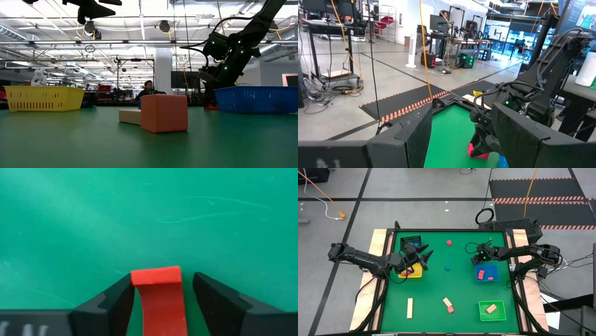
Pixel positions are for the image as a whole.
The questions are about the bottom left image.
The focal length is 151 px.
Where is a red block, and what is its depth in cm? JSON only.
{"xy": [157, 294], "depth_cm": 9.5}
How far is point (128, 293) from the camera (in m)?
0.08
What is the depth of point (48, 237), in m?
0.13
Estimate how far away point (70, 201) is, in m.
0.13
